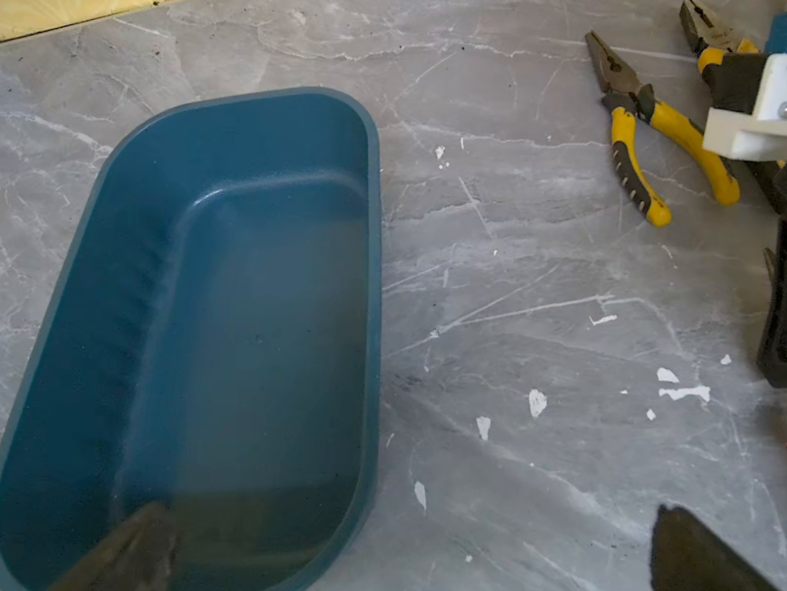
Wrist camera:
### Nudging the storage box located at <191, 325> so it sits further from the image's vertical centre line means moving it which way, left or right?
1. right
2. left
2. left

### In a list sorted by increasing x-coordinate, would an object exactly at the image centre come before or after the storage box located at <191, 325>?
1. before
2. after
2. after

